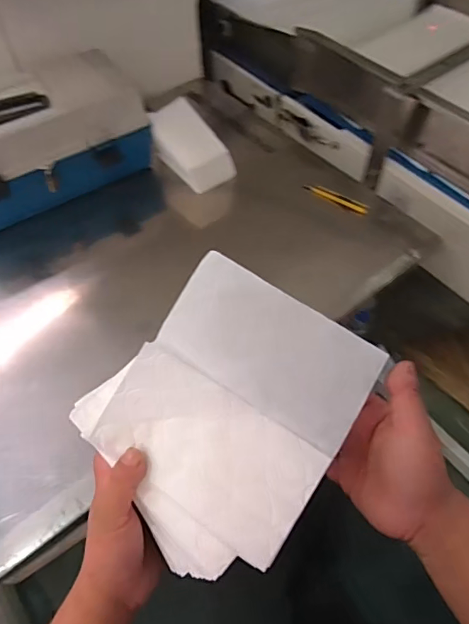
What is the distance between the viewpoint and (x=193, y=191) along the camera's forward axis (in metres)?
0.933

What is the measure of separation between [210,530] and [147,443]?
7.5 cm

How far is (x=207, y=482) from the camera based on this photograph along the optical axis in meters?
0.316

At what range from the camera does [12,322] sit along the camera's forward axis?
769 mm

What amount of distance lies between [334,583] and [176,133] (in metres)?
1.021

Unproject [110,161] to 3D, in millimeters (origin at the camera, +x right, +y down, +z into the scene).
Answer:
(-230, -278, 849)

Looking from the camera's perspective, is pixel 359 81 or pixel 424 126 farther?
pixel 359 81

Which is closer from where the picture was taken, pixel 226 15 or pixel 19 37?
pixel 19 37

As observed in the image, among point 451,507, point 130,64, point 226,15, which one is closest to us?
point 451,507

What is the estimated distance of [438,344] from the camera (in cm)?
155.9

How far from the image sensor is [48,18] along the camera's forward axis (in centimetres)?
86.6

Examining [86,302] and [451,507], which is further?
[86,302]

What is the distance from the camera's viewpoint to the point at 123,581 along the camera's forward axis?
31.7 centimetres

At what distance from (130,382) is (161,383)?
0.022 metres

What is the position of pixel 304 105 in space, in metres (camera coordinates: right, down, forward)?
(0.152, -0.453, 1.003)

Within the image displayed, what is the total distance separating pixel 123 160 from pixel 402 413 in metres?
0.732

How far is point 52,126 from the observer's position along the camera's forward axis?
29.95 inches

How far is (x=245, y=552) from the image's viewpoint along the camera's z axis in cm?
29.7

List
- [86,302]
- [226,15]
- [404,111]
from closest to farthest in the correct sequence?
[86,302], [404,111], [226,15]

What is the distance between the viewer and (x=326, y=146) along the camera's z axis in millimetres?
1012

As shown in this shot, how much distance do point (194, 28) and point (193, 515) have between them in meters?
1.063

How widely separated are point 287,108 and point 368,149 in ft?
0.764

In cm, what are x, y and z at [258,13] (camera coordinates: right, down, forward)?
(5.9, -71.7, 110.3)
